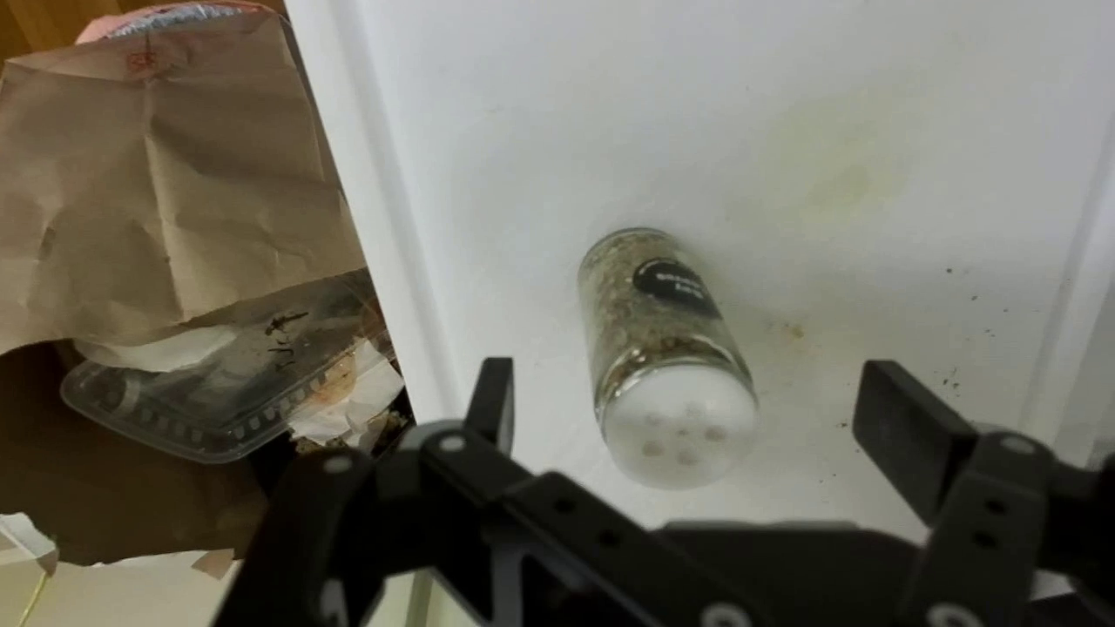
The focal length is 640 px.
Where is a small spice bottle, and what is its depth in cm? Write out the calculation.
Location: (675, 403)
Edge pixels: (590, 373), (732, 342)
Size in pixels = √((732 - 590)² + (373 - 342)²) = 145 px
Physical size ≈ 3.9 cm
Distance from the camera = focal length · physical size / size in pixels = 640 · 3.9 / 145 = 17.2 cm
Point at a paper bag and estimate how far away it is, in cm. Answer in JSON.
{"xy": [176, 212], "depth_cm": 38.7}
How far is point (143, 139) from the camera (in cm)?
42.3
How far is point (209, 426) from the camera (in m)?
0.524
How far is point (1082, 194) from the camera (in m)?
0.235
